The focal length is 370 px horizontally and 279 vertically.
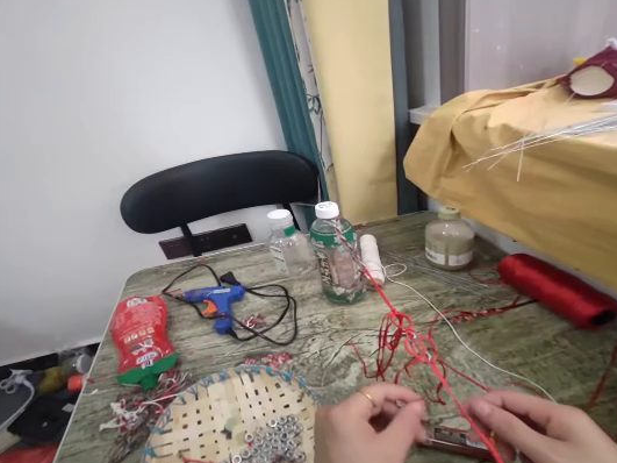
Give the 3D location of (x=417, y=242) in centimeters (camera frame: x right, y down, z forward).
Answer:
(20.8, 2.5, 74.1)

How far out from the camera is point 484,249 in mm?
688

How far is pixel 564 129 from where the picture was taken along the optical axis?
415mm

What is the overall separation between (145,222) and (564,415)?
2.591 ft

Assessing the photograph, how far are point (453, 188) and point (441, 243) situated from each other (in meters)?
0.119

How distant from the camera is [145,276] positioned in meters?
0.756

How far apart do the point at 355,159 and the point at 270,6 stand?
404 millimetres

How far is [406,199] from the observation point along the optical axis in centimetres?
82.2

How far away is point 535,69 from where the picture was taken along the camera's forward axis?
557 mm

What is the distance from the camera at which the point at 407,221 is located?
0.828 m

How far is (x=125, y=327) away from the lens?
58.3 cm

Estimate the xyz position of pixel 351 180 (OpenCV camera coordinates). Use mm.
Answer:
(86, -139, 738)

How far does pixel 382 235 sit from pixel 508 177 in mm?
333

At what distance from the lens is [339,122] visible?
62.9 centimetres

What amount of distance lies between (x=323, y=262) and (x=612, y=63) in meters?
0.508

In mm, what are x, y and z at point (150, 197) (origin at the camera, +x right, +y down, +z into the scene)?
(-358, -102, 793)

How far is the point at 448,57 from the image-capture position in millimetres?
542

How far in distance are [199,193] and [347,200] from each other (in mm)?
337
